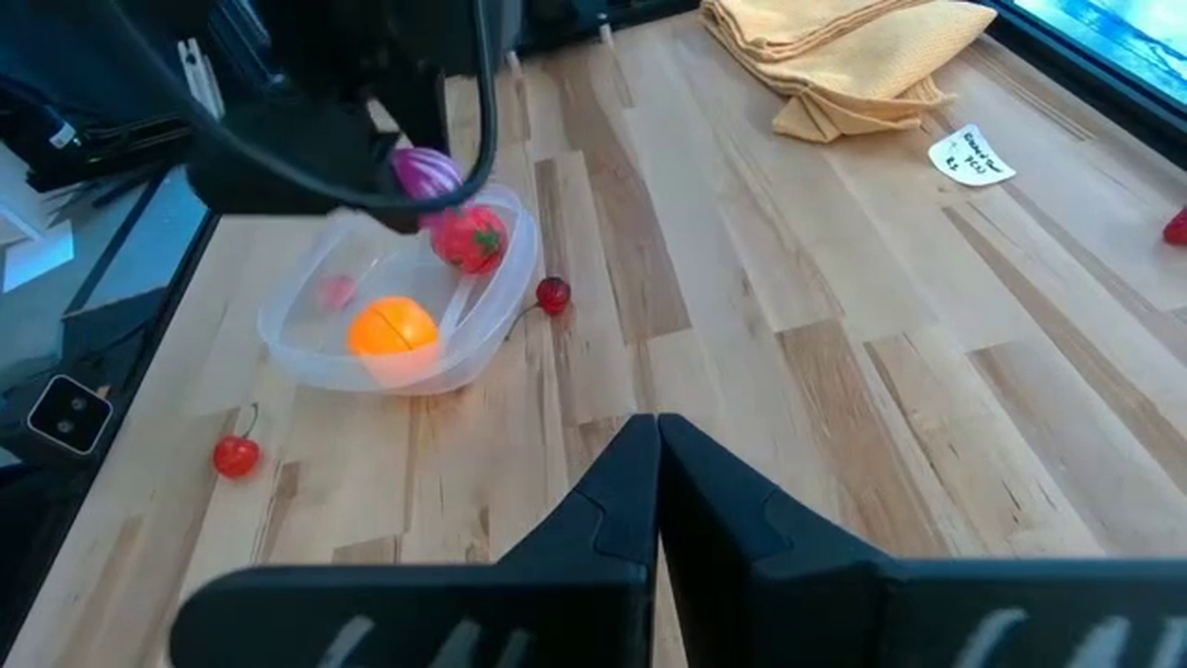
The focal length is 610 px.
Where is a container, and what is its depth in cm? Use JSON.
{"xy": [364, 253], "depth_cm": 47.5}
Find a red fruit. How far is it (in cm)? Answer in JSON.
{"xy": [468, 232], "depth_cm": 41.5}
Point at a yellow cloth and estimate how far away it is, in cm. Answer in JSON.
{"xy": [867, 47], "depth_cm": 51.7}
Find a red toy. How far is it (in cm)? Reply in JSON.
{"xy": [236, 451], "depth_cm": 36.2}
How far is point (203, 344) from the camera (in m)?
0.456
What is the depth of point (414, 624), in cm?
3.6
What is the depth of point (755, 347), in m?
0.354
